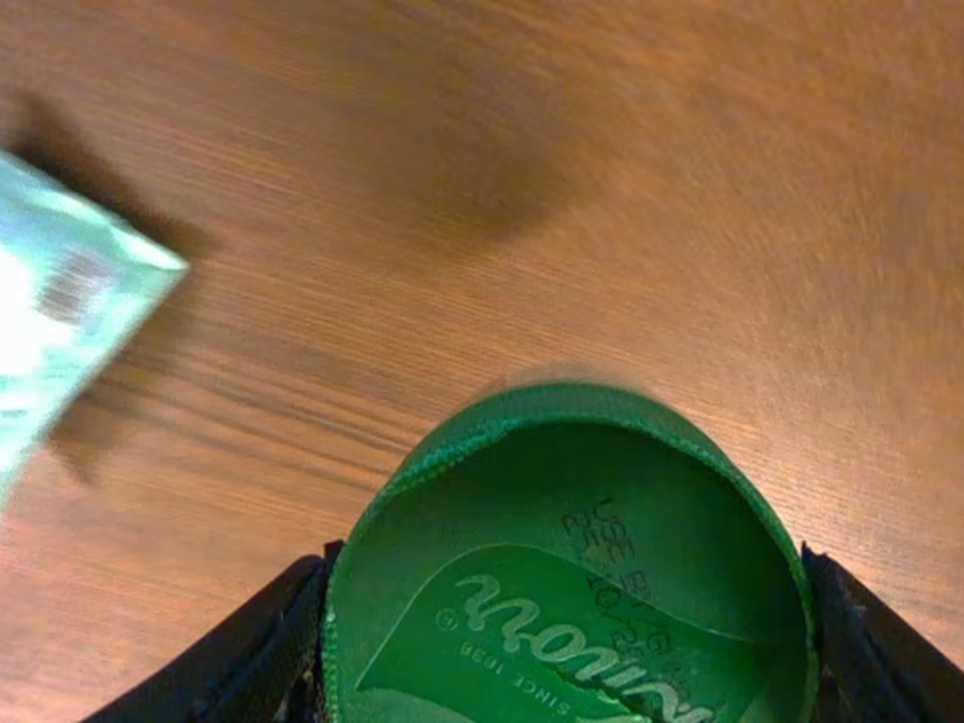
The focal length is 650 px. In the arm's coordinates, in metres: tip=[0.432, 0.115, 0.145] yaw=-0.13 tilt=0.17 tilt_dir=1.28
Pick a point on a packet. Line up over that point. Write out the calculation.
Packet: at (47, 280)
Going straight down, the gripper lands at: (555, 598)
Offset right in the image ≈ -0.161 m
Offset up in the image ≈ 0.028 m
Image right, in the arm's axes = (cos(yaw), sin(yaw)) = (cos(-0.13), sin(-0.13)) = (0.992, -0.130)
Image up, in the arm's axes = (-sin(yaw), cos(yaw)) = (0.130, 0.992)
Move = offset right × image right + offset up × image up = -0.161 × (0.992, -0.130) + 0.028 × (0.130, 0.992) = (-0.156, 0.049) m
Target = tip + move = (0.432, 0.115) + (-0.156, 0.049) = (0.276, 0.164) m
Distance to move = √((-0.156)² + 0.049²) = 0.164 m
Lined up already (within 0.02 m)? 0.164 ≥ 0.02, so no
